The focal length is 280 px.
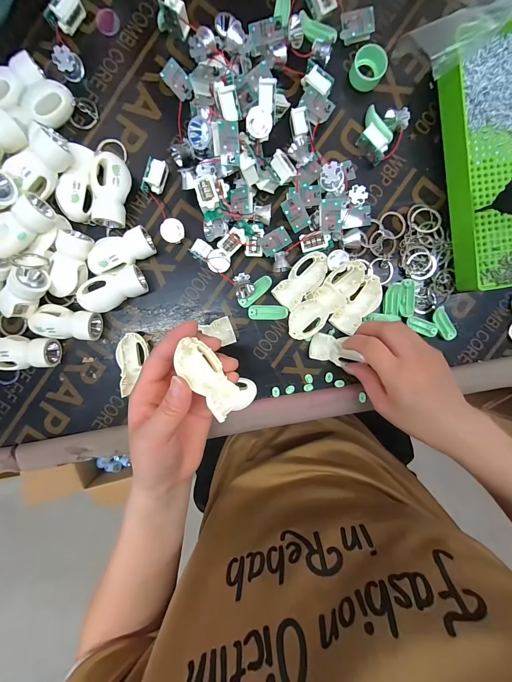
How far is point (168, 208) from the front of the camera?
30.0cm

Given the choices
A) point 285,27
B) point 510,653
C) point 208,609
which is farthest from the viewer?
point 285,27

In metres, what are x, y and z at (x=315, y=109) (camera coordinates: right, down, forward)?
(0.059, -0.231, 0.282)

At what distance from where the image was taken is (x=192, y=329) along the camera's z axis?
8.64 inches

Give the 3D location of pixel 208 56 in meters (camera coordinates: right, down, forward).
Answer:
(-0.045, -0.271, 0.268)

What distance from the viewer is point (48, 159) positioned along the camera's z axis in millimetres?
243

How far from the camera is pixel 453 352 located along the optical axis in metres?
0.328

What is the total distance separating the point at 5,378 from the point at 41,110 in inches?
10.63

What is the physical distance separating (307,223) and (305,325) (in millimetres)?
104

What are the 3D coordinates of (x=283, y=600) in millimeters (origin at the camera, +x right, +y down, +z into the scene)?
(19, 183, 202)

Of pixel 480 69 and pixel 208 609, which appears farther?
pixel 480 69

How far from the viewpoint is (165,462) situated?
0.213 m

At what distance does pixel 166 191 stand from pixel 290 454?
0.339m

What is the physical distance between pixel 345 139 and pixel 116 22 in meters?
0.258

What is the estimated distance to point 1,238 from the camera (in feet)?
0.802

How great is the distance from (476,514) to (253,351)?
40.5cm

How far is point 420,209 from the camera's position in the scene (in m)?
0.310

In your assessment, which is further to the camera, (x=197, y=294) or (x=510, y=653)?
(x=197, y=294)

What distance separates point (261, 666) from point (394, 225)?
37.9cm

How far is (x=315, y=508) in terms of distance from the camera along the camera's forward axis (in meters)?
0.275

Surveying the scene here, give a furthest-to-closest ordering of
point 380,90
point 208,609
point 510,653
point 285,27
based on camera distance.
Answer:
point 380,90, point 285,27, point 208,609, point 510,653

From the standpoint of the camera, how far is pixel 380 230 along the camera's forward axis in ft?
1.011
